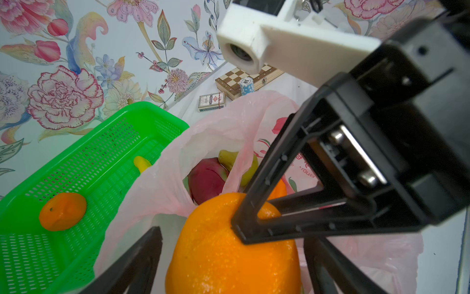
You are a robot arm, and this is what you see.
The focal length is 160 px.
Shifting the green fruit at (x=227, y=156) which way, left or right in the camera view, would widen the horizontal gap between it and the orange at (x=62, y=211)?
right
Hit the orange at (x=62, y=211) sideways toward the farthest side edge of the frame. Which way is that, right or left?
right
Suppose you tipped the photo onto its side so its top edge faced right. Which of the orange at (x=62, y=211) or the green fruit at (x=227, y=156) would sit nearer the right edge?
the green fruit
